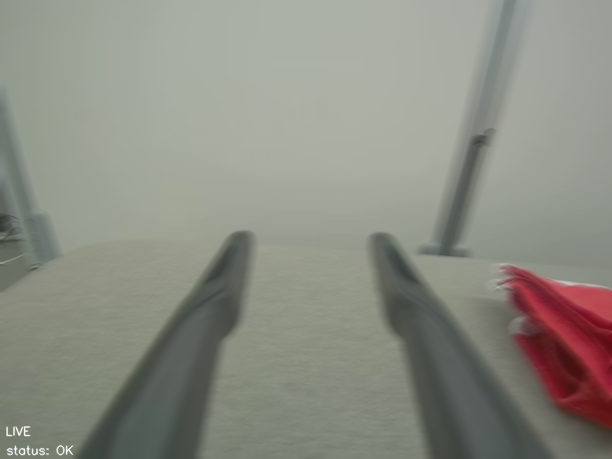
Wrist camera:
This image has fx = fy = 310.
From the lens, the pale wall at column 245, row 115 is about 63.2cm away.
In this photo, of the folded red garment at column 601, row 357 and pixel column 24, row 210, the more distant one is pixel column 24, row 210.
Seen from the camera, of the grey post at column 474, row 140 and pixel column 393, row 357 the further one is the grey post at column 474, row 140.
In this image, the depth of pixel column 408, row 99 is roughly 58.5cm.
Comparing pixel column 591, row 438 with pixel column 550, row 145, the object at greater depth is pixel column 550, row 145.
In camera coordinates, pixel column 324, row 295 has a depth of 32.7cm.
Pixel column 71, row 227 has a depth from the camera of 80.0cm.
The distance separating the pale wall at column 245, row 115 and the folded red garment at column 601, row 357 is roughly 62.8cm.
